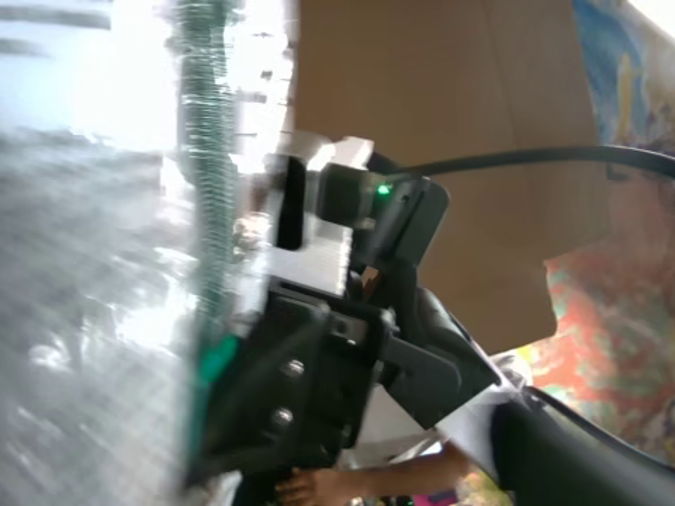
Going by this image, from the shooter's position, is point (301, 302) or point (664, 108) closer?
point (301, 302)

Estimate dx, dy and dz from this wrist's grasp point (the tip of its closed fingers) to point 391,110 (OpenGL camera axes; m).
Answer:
(0.128, 0.354, -0.942)

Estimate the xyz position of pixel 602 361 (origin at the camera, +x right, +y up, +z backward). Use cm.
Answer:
(171.5, -70.9, -309.4)

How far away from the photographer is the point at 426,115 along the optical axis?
1.063 meters

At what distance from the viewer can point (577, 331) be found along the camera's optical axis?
10.204 feet

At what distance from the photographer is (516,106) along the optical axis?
3.694ft

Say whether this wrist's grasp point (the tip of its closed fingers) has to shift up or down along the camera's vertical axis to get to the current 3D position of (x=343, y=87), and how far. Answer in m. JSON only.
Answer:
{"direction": "up", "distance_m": 0.392}

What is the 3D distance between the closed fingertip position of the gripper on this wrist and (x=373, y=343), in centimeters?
9.1

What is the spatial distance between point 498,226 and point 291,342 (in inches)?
44.15

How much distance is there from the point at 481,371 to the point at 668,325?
3294 mm

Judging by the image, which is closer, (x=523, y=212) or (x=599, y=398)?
(x=523, y=212)

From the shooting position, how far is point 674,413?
2997 millimetres

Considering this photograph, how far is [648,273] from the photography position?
114.36 inches

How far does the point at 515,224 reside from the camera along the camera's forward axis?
3.939 feet

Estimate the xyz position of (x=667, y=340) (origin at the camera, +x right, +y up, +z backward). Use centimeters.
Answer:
(201.1, -53.9, -294.2)

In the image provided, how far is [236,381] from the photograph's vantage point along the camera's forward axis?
0.459 feet

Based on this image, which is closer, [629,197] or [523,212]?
[523,212]

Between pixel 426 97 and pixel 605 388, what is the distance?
9.385 ft

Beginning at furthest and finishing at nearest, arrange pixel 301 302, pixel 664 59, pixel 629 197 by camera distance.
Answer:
pixel 629 197
pixel 664 59
pixel 301 302

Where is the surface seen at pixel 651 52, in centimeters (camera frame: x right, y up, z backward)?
(174.8, 112.0, -268.3)

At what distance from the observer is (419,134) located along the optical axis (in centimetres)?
106.4

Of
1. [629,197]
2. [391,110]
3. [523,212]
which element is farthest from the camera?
[629,197]

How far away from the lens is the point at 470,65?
42.42 inches

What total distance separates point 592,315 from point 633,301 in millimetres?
238

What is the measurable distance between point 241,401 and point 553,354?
3.442 metres

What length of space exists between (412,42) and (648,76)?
2421 mm
